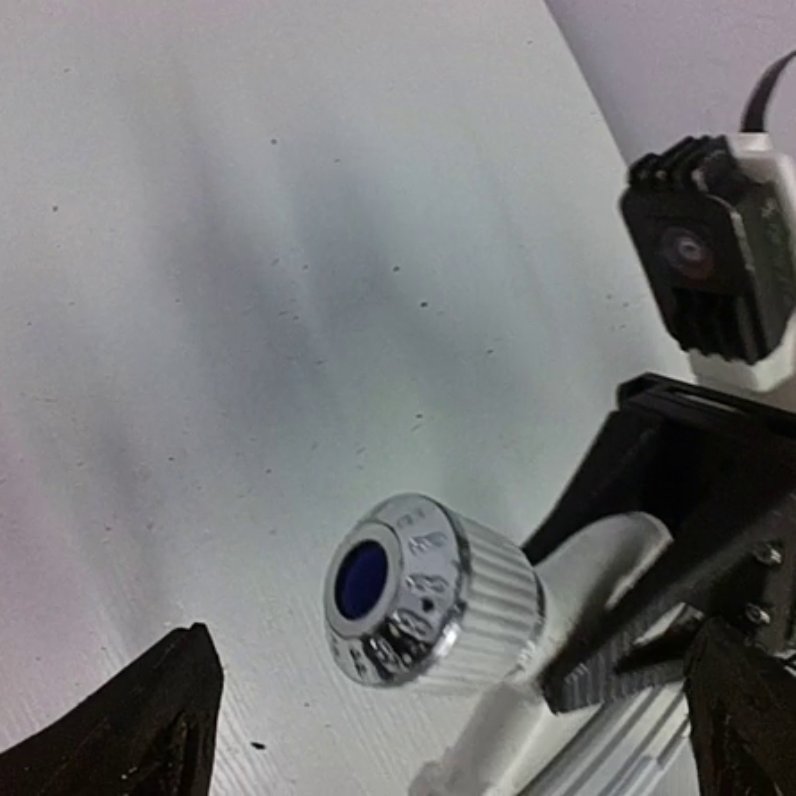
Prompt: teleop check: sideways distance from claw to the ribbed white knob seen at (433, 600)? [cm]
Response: Left by 0.5 cm.

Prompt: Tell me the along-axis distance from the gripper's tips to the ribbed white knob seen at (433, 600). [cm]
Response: Approximately 0.8 cm.

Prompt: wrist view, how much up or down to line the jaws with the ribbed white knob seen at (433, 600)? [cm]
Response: Up by 0.8 cm.

